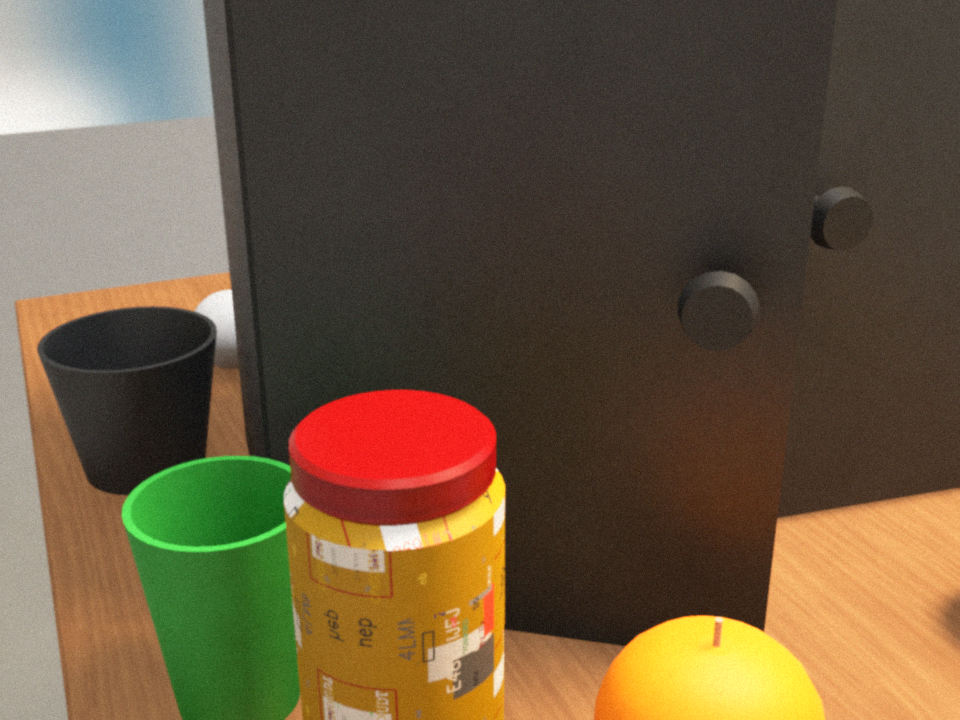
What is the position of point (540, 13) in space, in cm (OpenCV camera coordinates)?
(2.1, -11.8, 38.9)

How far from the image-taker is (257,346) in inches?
18.92

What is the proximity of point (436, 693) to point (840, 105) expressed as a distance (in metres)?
0.31

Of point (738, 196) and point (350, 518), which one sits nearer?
point (350, 518)

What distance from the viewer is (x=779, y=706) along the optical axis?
1.180 feet

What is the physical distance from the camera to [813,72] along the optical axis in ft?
1.24

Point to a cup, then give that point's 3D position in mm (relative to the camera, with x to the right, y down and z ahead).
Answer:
(220, 588), at (-91, 80, 401)

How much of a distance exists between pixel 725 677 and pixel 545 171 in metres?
0.18

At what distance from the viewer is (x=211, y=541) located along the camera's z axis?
0.46 m

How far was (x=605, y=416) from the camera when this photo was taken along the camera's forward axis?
444 mm

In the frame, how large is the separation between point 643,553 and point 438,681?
0.15 metres

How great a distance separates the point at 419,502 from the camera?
319 mm

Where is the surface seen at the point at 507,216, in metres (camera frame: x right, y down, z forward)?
(0.010, -0.053, 0.421)

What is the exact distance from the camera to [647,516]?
45.7cm

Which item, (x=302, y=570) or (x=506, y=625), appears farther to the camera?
(x=506, y=625)

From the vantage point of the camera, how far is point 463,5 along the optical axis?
394mm

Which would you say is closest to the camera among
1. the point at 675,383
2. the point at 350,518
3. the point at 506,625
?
the point at 350,518

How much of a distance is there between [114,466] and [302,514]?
297 millimetres
